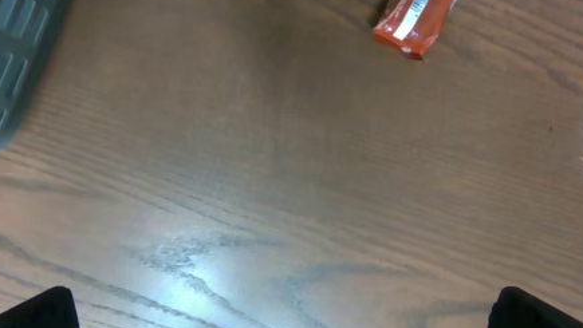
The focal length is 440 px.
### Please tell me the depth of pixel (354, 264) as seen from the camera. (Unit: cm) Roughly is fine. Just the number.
36

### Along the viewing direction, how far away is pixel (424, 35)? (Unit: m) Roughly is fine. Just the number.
0.33

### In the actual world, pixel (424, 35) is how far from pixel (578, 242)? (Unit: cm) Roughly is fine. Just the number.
22

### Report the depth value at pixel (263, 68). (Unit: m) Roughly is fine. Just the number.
0.35

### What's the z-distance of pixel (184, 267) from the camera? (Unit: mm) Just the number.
348

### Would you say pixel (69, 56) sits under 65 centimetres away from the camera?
yes

